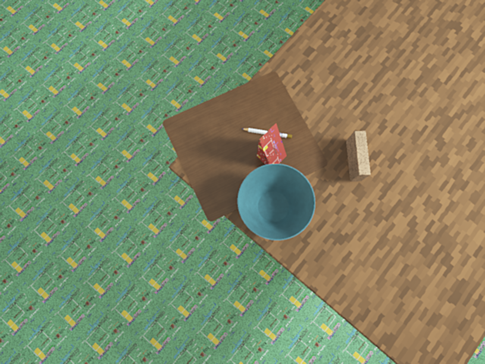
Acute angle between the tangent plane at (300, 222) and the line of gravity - 30 degrees
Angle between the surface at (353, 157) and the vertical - 1 degree
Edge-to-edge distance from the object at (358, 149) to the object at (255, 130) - 5.2in
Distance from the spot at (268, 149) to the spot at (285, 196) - 4.7in
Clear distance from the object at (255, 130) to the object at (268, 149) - 0.6in
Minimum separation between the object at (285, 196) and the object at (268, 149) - 1.2in
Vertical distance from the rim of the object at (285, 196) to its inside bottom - 2.9in
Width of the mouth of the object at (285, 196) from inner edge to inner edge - 6.2in
